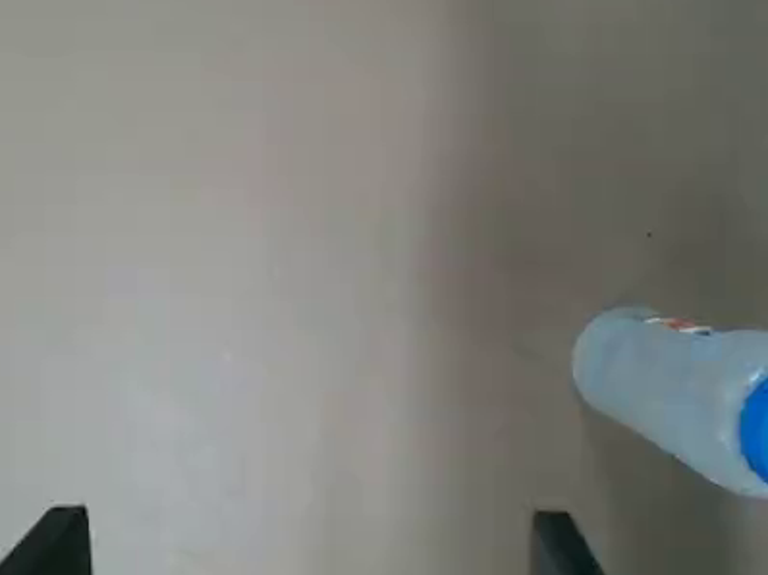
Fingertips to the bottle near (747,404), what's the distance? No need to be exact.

29 cm

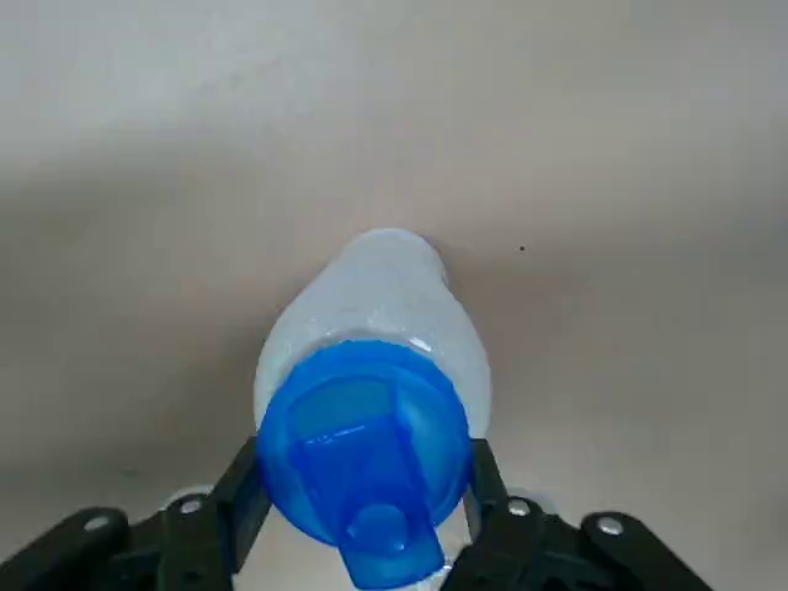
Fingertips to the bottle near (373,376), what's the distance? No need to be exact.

4 cm

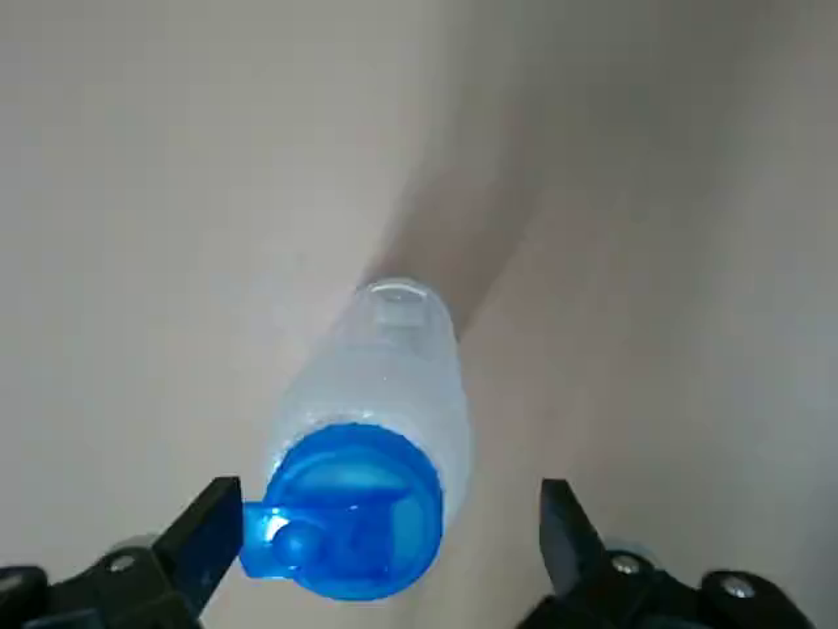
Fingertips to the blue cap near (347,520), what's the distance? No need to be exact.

2 cm

